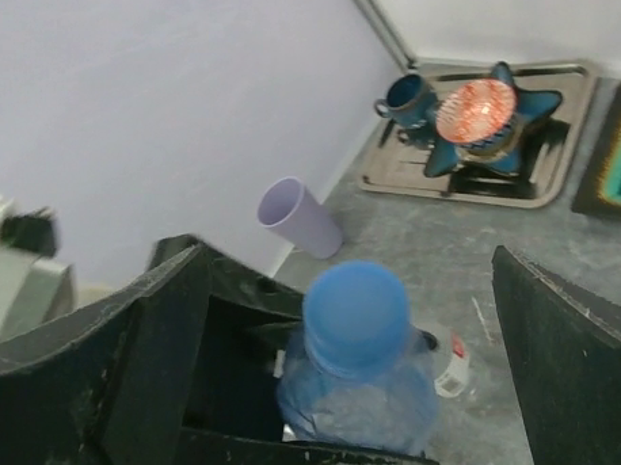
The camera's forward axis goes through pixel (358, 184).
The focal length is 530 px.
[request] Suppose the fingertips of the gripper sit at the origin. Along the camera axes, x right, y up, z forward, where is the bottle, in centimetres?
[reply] [0.1, -4.8, 3.2]
